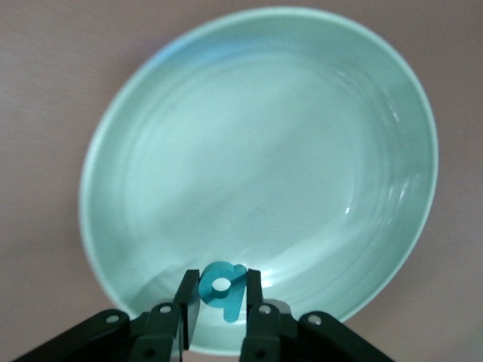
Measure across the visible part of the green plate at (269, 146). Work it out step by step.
Physical size ≈ 19.6 cm
Edge pixels: (86, 159), (436, 166)
Size in the image = √((436 − 86)² + (166 − 159)²) = 350 px
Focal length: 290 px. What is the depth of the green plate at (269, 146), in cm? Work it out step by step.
Depth = focal length × physical size / size in the image = 290 × 19.6 / 350 = 16.2 cm
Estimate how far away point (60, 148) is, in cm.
14.9
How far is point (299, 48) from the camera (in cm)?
14.7
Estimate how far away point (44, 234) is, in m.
0.16
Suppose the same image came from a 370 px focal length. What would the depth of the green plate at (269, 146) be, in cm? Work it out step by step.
Depth = focal length × physical size / size in the image = 370 × 19.6 / 350 = 20.7 cm
